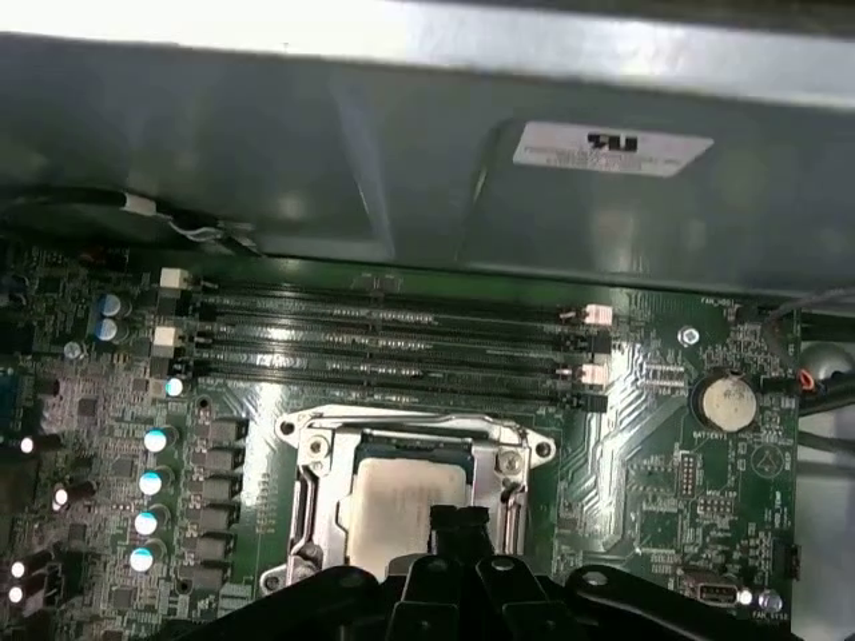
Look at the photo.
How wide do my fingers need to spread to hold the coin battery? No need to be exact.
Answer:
Approx. 1 in.
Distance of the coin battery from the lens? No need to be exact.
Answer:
Approx. 8 in.
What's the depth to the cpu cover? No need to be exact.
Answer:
Approx. 8 in.
